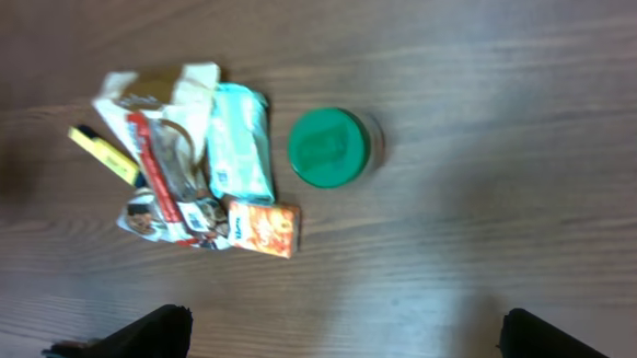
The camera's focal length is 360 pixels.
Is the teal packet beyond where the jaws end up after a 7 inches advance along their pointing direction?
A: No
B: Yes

B

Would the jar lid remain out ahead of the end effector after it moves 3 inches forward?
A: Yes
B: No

A

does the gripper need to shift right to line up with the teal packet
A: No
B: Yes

A

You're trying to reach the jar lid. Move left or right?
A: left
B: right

A

